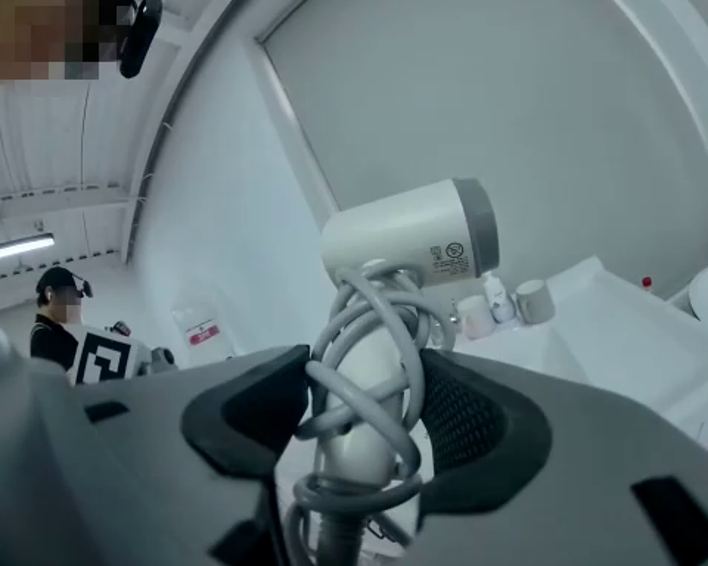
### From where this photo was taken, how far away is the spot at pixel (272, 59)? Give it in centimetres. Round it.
85 centimetres.

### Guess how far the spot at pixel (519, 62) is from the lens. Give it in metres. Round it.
0.43 metres.

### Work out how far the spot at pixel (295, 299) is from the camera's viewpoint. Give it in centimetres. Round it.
98 centimetres.

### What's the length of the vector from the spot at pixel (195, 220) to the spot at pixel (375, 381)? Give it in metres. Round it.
1.67 metres.

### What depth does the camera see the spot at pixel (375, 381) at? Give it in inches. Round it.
3 inches.

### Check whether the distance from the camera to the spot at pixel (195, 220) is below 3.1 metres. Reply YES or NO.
YES.

